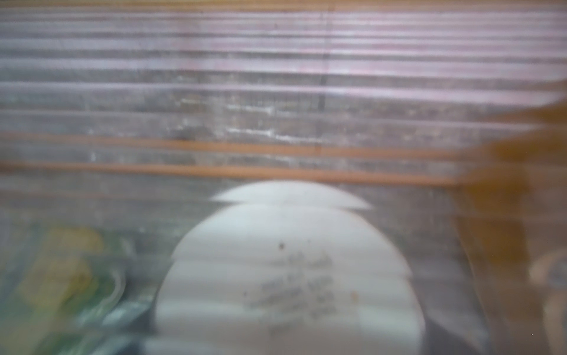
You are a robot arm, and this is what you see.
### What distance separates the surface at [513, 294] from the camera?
13.5 cm

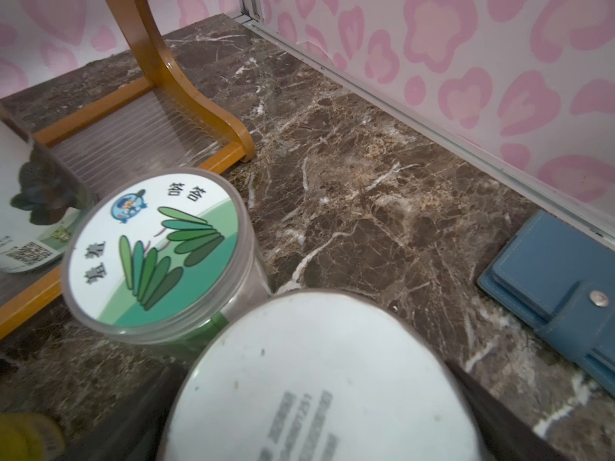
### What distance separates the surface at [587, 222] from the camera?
24.3 cm

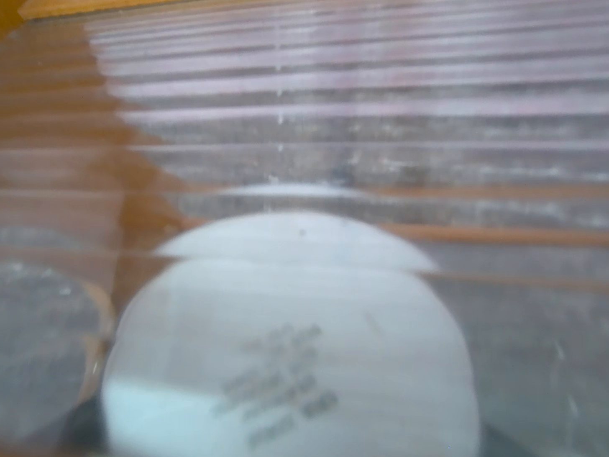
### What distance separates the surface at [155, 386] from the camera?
8.9 cm

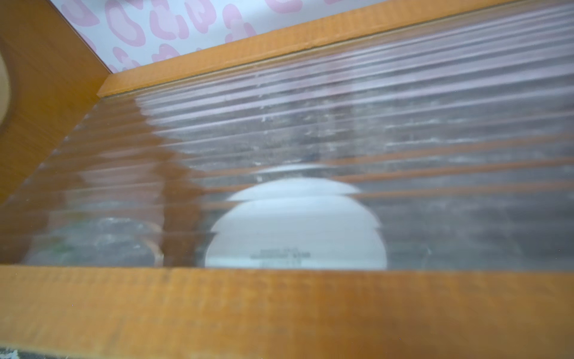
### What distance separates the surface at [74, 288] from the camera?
5.6 cm

